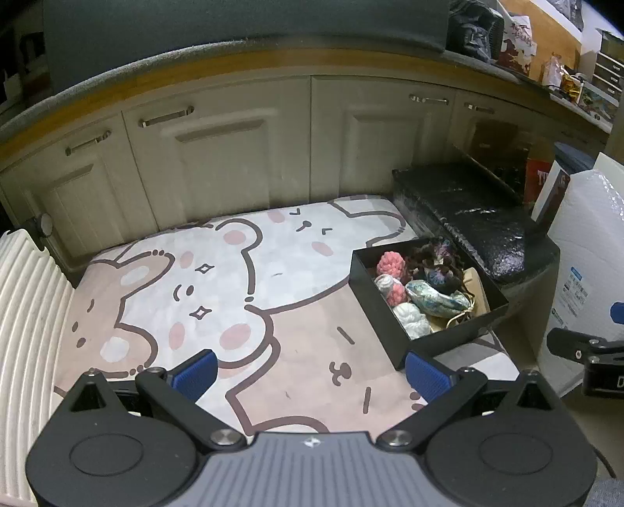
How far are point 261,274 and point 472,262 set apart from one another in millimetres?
361

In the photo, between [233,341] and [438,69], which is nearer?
[233,341]

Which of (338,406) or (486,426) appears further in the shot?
(338,406)

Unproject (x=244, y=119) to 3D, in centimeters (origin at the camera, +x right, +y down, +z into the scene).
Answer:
(-12.7, -30.7, 46.4)

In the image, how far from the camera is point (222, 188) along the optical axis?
55.9cm

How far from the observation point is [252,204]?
60.9cm

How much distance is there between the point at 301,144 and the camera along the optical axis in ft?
1.768

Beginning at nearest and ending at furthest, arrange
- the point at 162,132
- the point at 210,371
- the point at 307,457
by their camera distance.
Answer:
the point at 307,457 → the point at 210,371 → the point at 162,132

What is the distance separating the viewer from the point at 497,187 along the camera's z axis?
0.546 metres

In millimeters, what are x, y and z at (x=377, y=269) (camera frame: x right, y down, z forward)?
(102, -26, 458)

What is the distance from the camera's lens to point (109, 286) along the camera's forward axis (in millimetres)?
477

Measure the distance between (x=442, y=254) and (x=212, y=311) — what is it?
14.14 inches

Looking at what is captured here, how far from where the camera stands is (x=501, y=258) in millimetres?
432

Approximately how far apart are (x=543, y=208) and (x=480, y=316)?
1.382 ft

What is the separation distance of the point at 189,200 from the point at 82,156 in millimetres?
257

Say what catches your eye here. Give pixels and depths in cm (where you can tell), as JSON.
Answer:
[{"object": "cartoon-bear mat", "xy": [234, 281], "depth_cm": 48.2}, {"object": "black open box", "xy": [452, 339], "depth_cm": 36.6}, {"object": "white ribbed board", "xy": [27, 312]}]

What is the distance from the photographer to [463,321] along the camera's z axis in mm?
369

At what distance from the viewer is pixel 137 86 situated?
32.4cm
